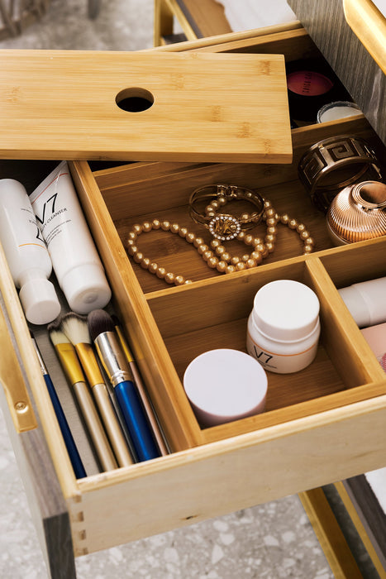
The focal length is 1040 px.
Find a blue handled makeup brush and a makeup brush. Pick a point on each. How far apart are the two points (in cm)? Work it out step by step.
Blue handled makeup brush: pixel (121, 384), depth ≈ 87.9 cm
Makeup brush: pixel (97, 383), depth ≈ 88.5 cm
Gap in the image plane ≈ 2.2 cm
Depth gap = 88.5 − 87.9 = 0.6 cm
Total distance = √(gap in the image plane² + depth gap²) = √(2.2² + 0.6²) = 2.3 cm
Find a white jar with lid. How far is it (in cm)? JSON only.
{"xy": [283, 326], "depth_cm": 87.0}
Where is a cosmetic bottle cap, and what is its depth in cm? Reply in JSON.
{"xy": [225, 386], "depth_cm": 85.6}
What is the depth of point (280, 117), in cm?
98.5
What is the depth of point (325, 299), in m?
0.892
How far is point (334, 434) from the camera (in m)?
0.800
